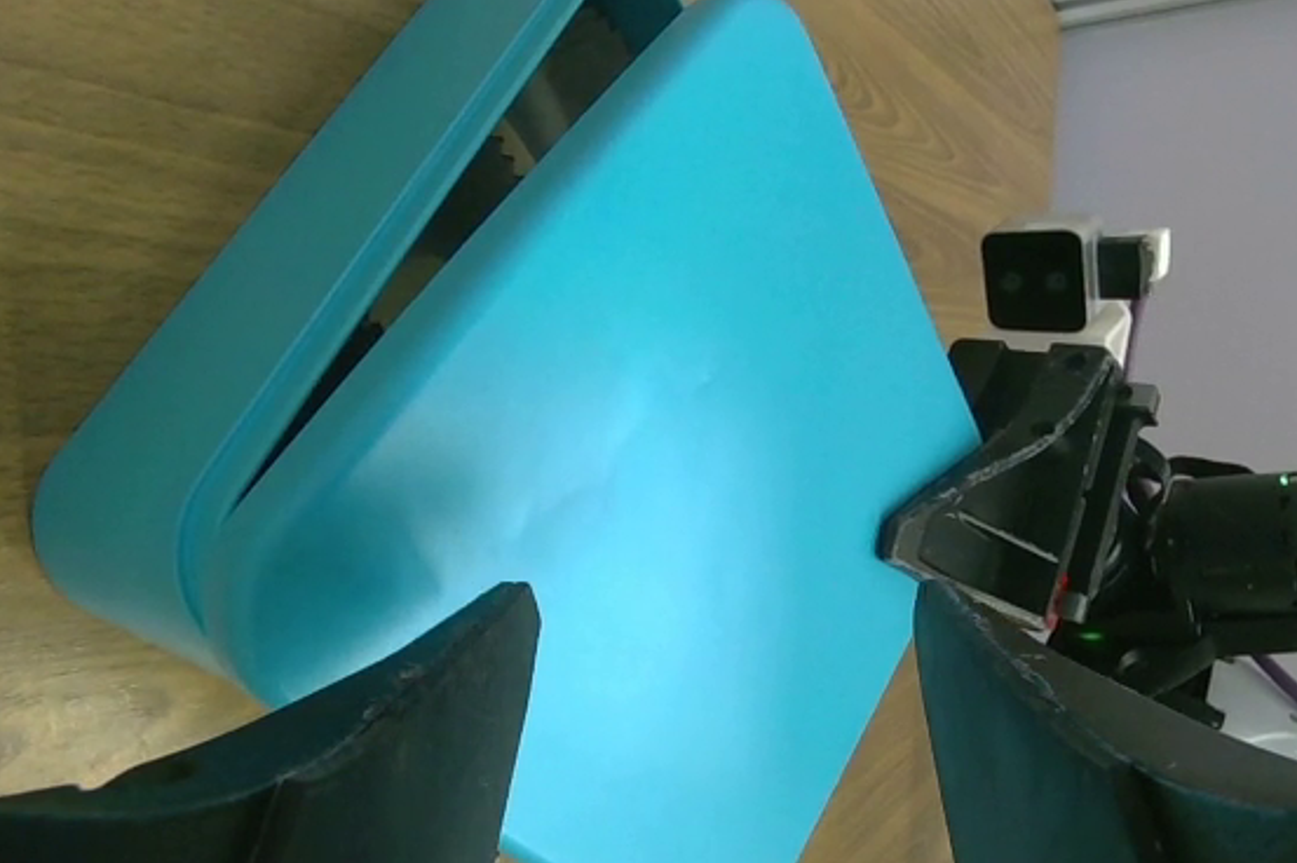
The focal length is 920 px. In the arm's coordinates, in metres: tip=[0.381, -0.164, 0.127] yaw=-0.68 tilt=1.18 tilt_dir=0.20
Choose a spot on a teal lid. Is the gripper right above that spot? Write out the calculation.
Teal lid: pixel (655, 465)
Going straight down, the gripper lands at: (516, 567)
Offset right in the picture ≈ 0.036 m
Offset up in the picture ≈ 0.018 m
Picture right, in the arm's axes = (cos(yaw), sin(yaw)) = (cos(-0.68), sin(-0.68)) = (0.778, -0.629)
Picture up, in the arm's axes = (-sin(yaw), cos(yaw)) = (0.629, 0.778)
Move = offset right · picture right + offset up · picture up = 0.036 · (0.778, -0.629) + 0.018 · (0.629, 0.778) = (0.039, -0.009) m
Goal = tip + move = (0.381, -0.164) + (0.039, -0.009) = (0.420, -0.173) m
Distance to move = √(0.039² + (-0.009)²) = 0.040 m
Lined up (within 0.02 m)? 0.040 ≥ 0.02, so no
